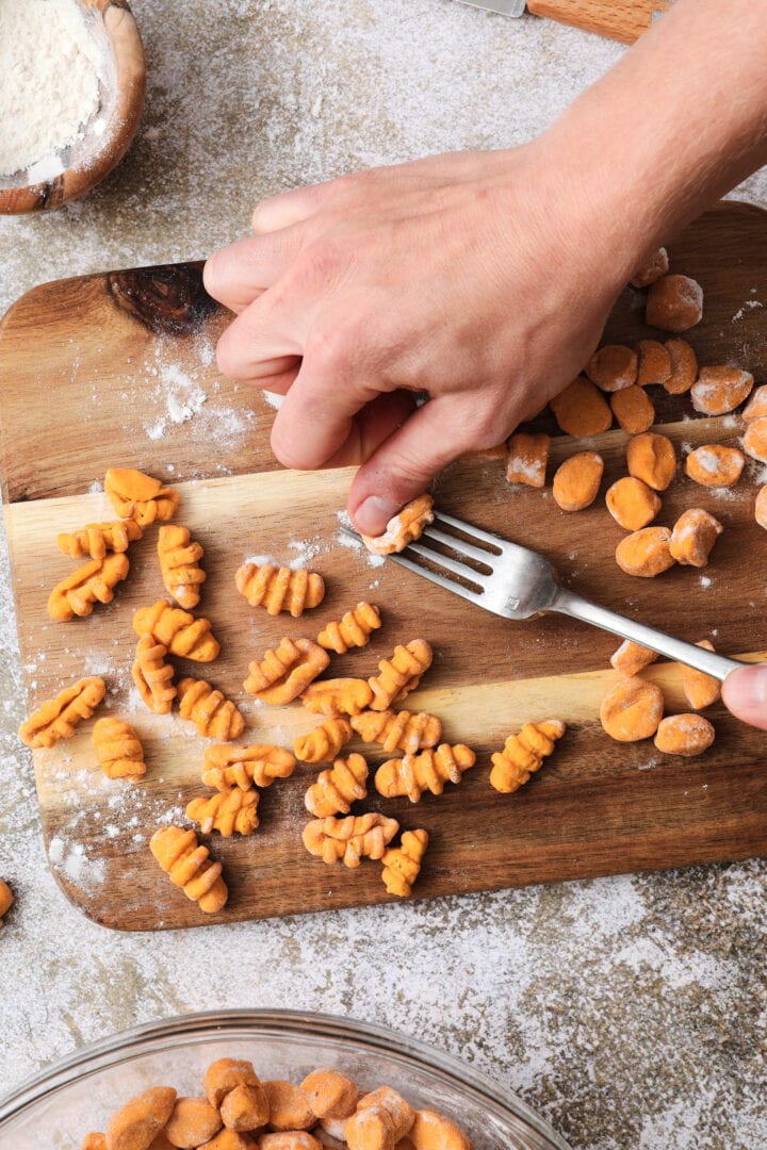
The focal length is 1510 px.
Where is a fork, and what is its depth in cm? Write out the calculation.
Location: (532, 588)
Edge pixels: (342, 529), (735, 667)
Size in the image = sqrt((735 - 342)^2 + (667 - 529)^2) = 417 px
Physical size: about 14.2 cm
Distance from the camera = focal length * physical size / size in the image = 1510 * 14.2 / 417 = 51.4 cm
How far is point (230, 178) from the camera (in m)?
0.579
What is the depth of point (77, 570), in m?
0.527
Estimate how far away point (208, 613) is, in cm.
53.0
